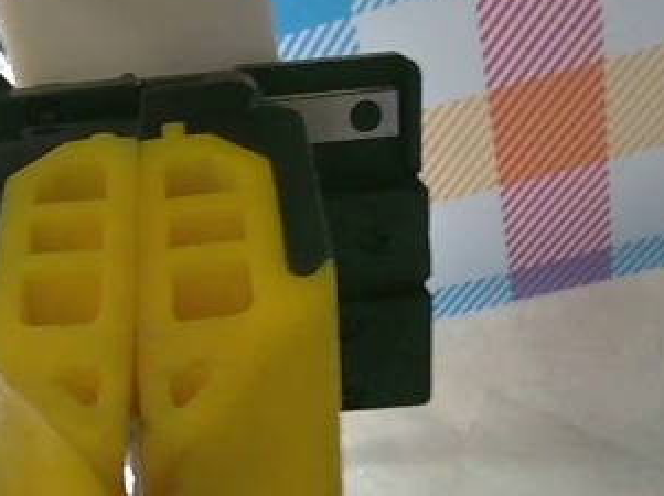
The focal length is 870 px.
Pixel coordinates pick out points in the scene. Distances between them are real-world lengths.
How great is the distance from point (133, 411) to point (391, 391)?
0.09 m

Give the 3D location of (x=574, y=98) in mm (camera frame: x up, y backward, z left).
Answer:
(114, -707, -182)

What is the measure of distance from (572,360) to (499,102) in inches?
7.98

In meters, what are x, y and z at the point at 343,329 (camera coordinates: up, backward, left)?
(-0.015, -0.163, -0.002)

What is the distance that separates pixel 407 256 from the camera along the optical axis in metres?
0.17

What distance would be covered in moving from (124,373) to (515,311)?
0.66 metres

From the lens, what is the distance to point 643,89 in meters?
0.71

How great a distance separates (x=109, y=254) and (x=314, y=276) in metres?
0.03

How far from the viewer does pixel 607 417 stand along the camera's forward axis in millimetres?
620

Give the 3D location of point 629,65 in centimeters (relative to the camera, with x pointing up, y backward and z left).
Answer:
(13.6, -70.0, -21.9)

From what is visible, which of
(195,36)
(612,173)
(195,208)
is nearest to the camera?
(195,208)

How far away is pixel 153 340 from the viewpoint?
0.10 m

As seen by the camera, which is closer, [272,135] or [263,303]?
[263,303]

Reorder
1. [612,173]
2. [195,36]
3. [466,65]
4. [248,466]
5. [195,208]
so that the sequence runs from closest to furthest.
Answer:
[248,466] < [195,208] < [195,36] < [466,65] < [612,173]

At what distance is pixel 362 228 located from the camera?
6.35 inches

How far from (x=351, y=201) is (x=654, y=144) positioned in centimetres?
63.7

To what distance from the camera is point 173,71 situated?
0.16 metres

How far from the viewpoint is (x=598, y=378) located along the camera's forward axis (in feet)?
2.13

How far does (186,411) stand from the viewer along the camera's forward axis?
8.8 centimetres

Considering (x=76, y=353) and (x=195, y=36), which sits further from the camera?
(x=195, y=36)

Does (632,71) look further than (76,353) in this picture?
Yes

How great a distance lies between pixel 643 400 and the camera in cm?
62.8

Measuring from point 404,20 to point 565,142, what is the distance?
0.17m
